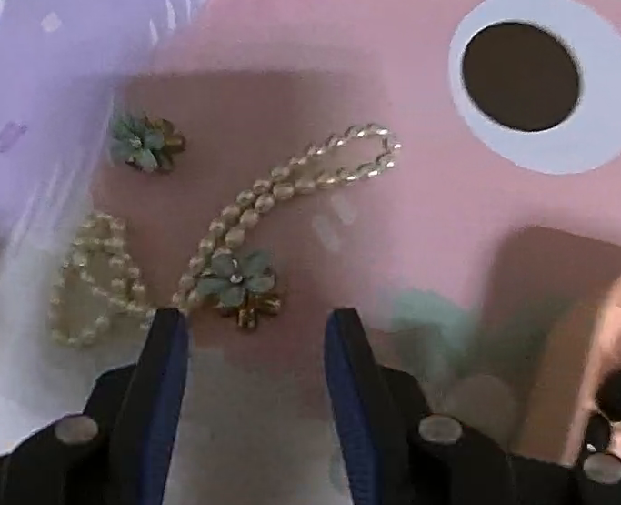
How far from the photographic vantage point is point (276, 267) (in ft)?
0.540

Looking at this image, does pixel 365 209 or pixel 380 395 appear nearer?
pixel 380 395

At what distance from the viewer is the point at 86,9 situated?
20.1cm

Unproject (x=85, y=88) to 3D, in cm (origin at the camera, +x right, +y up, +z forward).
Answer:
(-8.5, 6.1, 19.1)

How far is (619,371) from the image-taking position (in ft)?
0.409

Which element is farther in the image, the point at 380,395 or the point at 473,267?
the point at 473,267

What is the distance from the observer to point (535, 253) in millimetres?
154

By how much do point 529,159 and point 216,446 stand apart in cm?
12.6

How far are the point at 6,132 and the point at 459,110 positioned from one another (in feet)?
0.557

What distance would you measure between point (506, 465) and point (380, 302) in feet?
0.280

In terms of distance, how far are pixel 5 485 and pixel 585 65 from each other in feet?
0.627

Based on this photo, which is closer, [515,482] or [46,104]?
[515,482]

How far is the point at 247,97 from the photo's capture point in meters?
0.179

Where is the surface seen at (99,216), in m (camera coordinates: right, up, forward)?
(-0.070, 0.011, 0.176)

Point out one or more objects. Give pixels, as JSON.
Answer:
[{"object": "pearl necklace", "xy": [254, 208]}]

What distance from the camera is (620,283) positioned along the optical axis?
0.343 ft

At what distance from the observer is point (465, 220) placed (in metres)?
0.159

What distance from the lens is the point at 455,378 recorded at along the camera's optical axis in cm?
15.0
